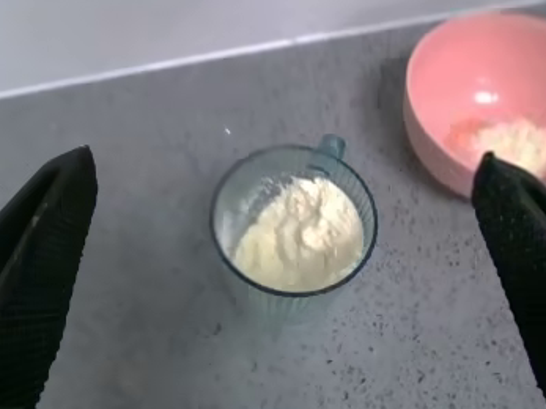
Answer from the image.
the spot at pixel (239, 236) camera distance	0.28 meters
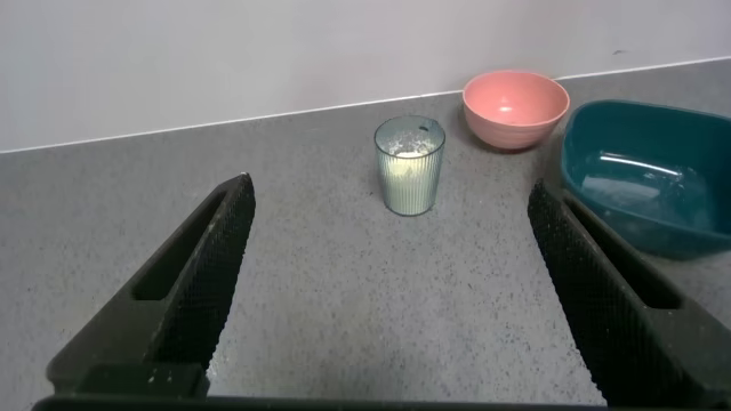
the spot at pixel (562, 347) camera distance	0.36 meters
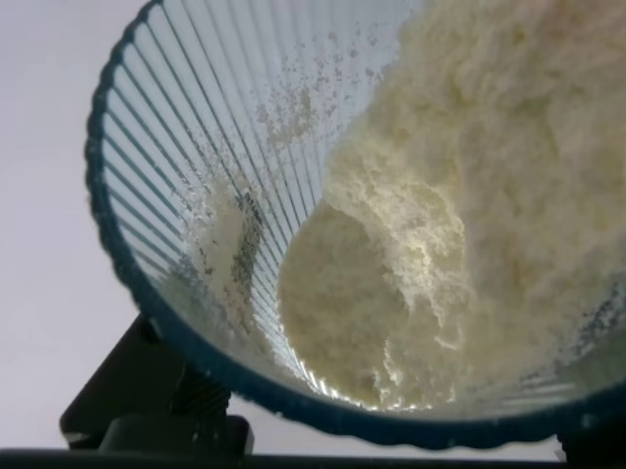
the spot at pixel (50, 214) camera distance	0.40 meters
